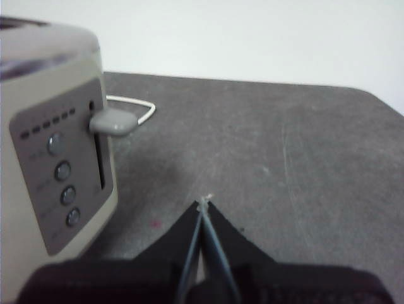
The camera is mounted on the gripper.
| hand-cam up/down offset from the tool axis to the toaster near x=53, y=133 (inches) | up by 0.8 |
| forward gap from the fingertips along the gripper's pointing direction to the button near x=62, y=171 (inches) | 2.2 |
| lateral gap from the gripper to the toaster near x=53, y=133 (inches) | left by 3.7 |
| the button near x=62, y=171 L-R distance from jaws (inches) | left by 3.7 |
